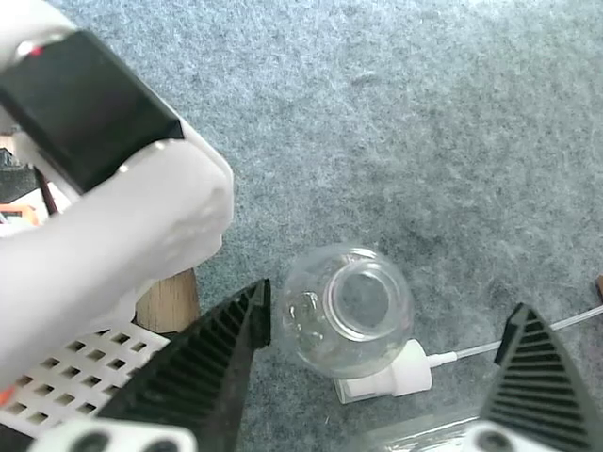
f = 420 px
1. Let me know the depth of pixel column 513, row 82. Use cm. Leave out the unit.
27.8
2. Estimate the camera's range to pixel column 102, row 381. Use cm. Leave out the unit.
16.3
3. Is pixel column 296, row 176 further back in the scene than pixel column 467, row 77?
No.
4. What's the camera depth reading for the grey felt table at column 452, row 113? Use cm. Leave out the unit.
26.2
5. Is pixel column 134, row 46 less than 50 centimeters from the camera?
Yes.
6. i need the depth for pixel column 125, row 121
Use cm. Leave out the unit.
8.0
